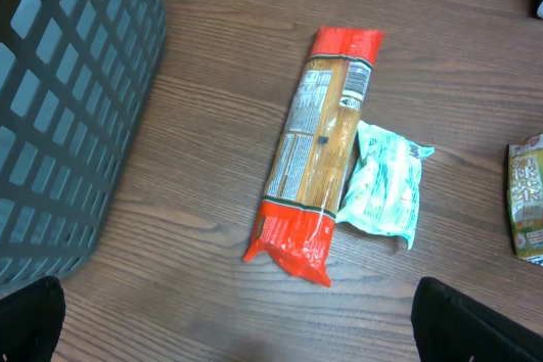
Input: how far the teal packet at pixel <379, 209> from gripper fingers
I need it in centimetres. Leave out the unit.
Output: 28.1
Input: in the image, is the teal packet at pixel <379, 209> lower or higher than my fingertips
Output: higher
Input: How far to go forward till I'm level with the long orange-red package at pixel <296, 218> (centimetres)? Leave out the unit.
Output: 20.8
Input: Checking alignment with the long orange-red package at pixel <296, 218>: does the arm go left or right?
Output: right
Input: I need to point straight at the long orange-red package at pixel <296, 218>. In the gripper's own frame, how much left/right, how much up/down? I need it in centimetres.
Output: right by 6.3, down by 10.8
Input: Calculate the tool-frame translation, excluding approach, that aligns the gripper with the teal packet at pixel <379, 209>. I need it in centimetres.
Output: right by 14.8, down by 10.2
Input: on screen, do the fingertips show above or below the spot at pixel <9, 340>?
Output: above
